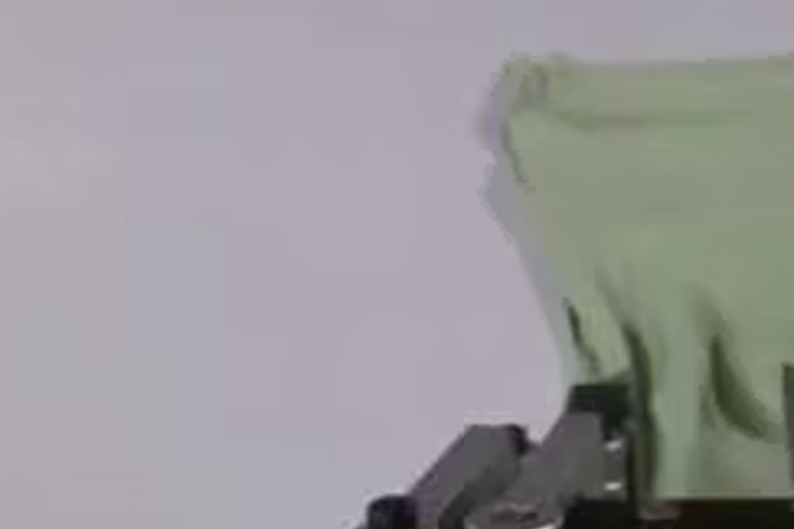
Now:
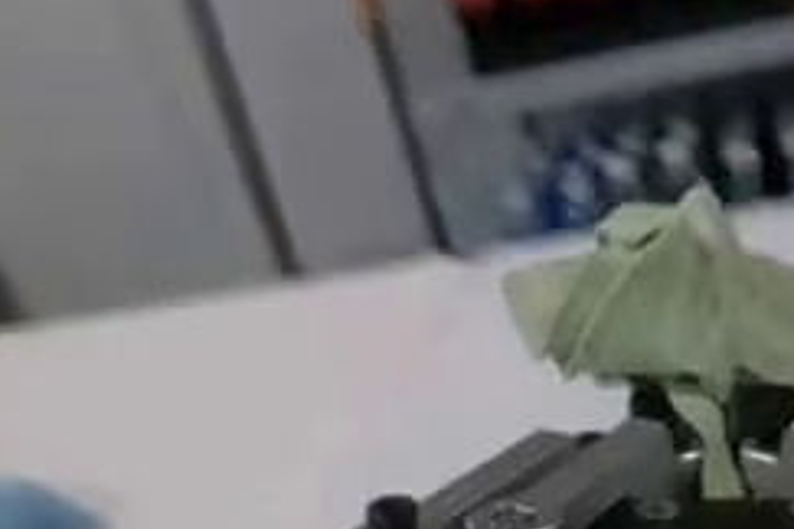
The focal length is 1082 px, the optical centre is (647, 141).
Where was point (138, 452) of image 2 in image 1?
out of view
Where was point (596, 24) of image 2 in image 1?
out of view
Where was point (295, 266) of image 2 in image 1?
out of view
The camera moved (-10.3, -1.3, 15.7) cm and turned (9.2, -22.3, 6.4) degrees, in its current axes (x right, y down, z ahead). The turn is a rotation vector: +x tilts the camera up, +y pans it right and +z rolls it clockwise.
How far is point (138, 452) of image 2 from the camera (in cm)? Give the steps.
In image 1: out of view, so can't triangulate
Depth by eye ~ 51.1 cm
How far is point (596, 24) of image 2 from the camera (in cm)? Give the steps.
In image 1: out of view, so can't triangulate
Depth by eye ~ 131.5 cm
